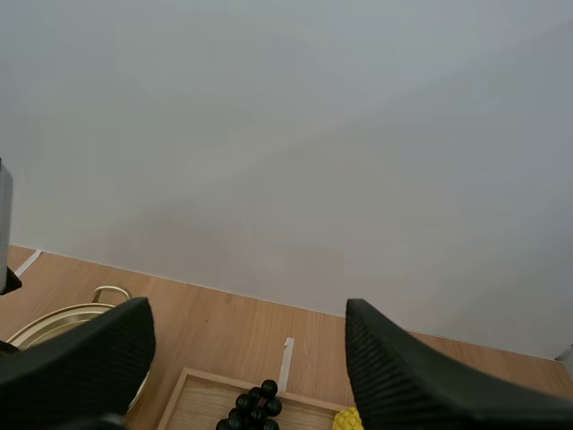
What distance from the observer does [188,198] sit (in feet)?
1.515

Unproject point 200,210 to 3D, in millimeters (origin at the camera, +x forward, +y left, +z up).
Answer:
(471, 120, 12)

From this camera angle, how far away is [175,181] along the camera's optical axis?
44.8 cm

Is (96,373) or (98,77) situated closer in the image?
(96,373)

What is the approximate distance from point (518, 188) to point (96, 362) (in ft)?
1.392

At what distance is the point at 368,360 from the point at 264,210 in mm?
369

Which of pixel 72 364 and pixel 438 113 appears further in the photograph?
pixel 438 113

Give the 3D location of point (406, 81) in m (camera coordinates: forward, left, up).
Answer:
(0.329, -0.112, 0.130)

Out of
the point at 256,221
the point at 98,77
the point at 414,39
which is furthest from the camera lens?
the point at 256,221

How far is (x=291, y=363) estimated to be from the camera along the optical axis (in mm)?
491

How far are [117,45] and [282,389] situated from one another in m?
0.451

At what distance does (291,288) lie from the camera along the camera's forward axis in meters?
0.539

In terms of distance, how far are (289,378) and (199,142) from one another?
0.333 m

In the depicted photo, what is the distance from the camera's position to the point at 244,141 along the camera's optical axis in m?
0.395

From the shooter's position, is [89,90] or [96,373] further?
[89,90]

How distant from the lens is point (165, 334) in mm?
501

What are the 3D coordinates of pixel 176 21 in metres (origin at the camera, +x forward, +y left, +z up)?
(0.327, 0.106, 0.188)

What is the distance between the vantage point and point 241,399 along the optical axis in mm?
397

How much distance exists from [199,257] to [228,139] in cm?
21.3

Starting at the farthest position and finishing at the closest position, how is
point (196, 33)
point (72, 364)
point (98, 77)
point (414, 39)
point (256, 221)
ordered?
1. point (256, 221)
2. point (98, 77)
3. point (196, 33)
4. point (414, 39)
5. point (72, 364)

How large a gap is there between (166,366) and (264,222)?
237 mm

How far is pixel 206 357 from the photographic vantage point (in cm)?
48.3

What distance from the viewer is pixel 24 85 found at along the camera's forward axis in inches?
15.58
